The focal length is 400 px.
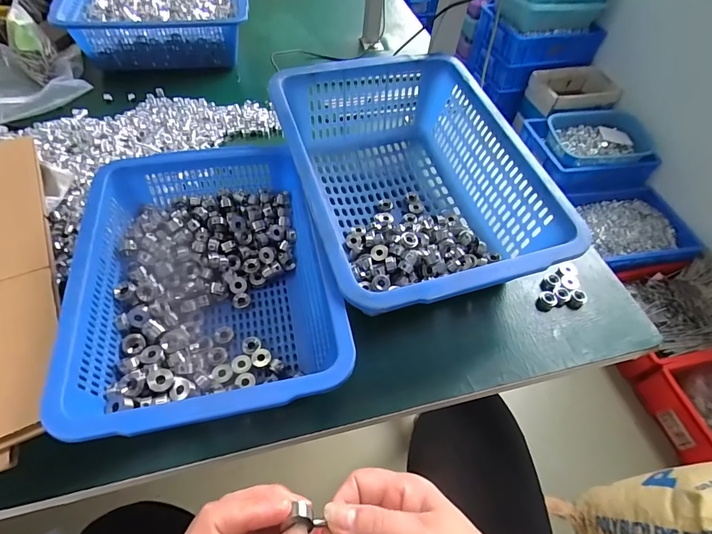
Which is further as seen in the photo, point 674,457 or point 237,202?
point 674,457

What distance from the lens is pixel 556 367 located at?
43.3 cm

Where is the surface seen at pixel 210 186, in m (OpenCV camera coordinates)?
(-0.177, -0.098, 0.492)

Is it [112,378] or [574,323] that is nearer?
[112,378]

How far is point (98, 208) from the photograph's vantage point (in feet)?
1.334

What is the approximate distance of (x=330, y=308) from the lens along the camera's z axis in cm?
35.2

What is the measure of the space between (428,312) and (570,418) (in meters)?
0.936

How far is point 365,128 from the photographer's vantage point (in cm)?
59.7

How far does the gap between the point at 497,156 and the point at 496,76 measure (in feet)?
5.072

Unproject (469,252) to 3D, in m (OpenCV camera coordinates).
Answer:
(0.145, -0.019, 0.514)

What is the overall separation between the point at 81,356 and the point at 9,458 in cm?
8.3

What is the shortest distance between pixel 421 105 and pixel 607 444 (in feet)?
3.542

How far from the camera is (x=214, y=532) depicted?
217mm

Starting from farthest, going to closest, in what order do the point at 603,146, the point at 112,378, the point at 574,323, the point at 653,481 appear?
the point at 603,146 > the point at 653,481 > the point at 574,323 > the point at 112,378

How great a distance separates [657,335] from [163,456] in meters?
0.533

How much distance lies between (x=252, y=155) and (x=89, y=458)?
1.135ft

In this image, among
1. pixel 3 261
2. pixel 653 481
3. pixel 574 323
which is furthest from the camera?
pixel 653 481

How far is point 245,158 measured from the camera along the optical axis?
0.489 metres

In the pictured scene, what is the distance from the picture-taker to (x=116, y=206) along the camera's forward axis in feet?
1.423

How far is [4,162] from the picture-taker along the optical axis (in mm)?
489

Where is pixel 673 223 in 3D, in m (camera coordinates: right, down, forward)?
(1.147, -0.156, 1.457)

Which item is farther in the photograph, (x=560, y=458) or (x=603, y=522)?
(x=560, y=458)

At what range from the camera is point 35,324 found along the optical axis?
36.7cm
